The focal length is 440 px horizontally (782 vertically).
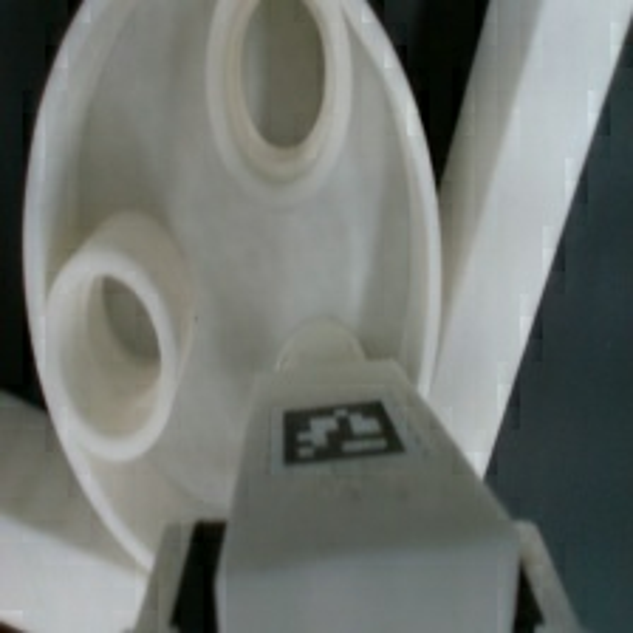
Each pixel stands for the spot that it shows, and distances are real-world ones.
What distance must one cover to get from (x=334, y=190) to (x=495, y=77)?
0.145 ft

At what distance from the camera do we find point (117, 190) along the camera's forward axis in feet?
0.396

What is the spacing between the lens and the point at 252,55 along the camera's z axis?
0.393ft

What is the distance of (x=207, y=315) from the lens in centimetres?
13.2

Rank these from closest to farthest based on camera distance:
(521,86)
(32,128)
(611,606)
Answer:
(521,86)
(32,128)
(611,606)

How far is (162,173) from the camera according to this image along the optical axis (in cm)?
12.2

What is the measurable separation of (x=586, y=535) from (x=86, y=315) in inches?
6.82

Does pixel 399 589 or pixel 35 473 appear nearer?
pixel 399 589

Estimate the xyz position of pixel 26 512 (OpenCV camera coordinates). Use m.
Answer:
(-0.082, 0.032, 0.125)

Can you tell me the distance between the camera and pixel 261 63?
4.74 inches

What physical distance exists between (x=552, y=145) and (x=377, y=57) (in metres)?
0.043

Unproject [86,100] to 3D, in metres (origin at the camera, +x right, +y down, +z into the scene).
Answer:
(-0.058, -0.030, 0.111)

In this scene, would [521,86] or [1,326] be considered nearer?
[521,86]

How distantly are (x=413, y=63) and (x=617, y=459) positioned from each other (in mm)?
110

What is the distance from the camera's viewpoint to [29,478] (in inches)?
5.17

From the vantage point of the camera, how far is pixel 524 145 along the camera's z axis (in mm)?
106

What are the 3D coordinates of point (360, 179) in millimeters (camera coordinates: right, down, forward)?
(11, -21, 124)

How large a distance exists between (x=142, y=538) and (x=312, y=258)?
0.207 ft

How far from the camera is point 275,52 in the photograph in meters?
0.120

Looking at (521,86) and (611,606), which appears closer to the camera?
(521,86)

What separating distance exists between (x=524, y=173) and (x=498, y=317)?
2.1cm

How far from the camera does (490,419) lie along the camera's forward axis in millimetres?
118

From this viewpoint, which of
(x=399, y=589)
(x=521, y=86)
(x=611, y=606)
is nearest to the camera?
(x=399, y=589)
